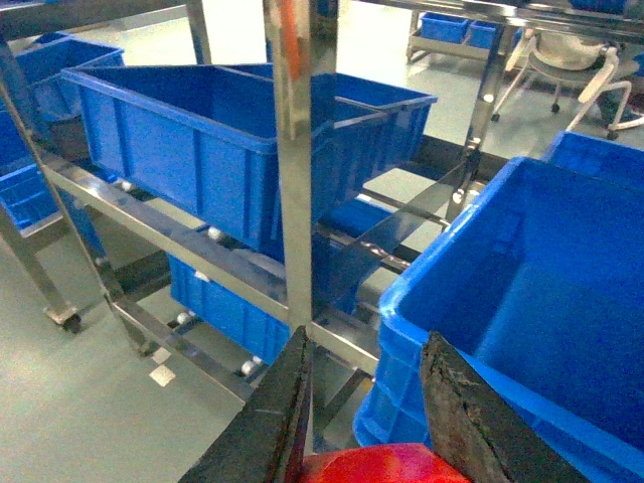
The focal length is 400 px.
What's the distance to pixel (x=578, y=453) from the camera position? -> Roughly 22.4 centimeters.
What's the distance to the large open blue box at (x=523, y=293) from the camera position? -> Roughly 58.4 centimeters.
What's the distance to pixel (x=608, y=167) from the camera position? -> Roughly 88.5 centimeters.
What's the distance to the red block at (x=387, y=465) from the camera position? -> Roughly 7.7 centimeters.
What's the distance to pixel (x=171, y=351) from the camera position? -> Roughly 96.9 centimeters.
